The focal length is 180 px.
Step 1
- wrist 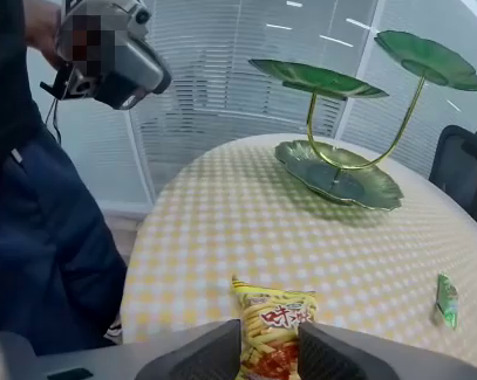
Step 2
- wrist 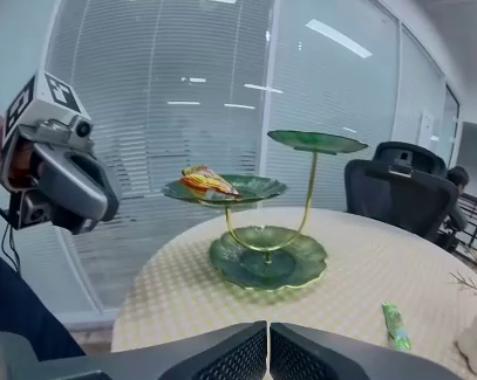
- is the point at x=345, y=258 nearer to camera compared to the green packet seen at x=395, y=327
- No
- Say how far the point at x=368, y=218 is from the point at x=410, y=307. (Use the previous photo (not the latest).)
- 6.6 in
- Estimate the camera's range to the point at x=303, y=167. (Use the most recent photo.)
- 40.7 in
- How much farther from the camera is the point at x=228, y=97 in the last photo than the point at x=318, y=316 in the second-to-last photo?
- 29.2 in
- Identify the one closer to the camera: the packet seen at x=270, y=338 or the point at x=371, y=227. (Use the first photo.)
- The packet seen at x=270, y=338
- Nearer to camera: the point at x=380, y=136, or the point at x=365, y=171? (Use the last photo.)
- The point at x=365, y=171
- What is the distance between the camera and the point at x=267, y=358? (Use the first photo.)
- 3.2 in
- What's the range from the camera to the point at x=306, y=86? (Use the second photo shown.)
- 36.4 in
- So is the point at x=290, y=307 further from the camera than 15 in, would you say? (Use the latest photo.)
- No
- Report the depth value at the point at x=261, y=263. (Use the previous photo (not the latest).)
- 6.9 in
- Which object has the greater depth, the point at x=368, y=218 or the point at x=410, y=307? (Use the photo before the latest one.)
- The point at x=368, y=218
